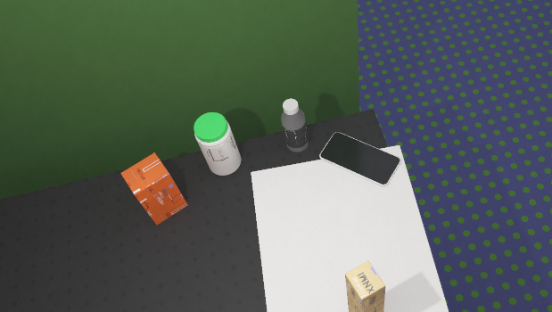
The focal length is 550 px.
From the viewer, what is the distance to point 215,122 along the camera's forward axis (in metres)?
1.07

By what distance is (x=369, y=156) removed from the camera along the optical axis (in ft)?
3.70

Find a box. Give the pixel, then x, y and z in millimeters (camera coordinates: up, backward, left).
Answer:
(154, 188), at (-61, -1039, 226)

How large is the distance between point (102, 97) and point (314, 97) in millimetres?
499

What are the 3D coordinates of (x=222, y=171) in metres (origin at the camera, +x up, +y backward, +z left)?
(-0.032, -1.145, 0.110)

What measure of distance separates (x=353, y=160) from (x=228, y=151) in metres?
0.26

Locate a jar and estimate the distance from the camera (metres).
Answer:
(217, 143), 1.067 metres

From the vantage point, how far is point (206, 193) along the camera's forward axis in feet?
3.76

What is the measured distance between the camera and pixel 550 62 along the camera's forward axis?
231.4 centimetres

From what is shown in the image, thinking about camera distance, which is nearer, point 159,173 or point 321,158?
point 159,173

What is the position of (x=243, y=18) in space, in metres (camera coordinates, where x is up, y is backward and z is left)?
(0.280, -1.139, 0.065)

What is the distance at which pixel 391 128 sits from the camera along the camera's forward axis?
224.5 cm

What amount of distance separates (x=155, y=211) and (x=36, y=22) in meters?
0.41

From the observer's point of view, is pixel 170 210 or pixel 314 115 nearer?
pixel 170 210

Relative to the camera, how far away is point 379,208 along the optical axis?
107.0 centimetres

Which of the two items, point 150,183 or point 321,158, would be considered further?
point 321,158

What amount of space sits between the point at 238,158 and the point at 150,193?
20.3cm

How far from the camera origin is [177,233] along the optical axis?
3.628ft

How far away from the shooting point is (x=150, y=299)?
1.04 meters
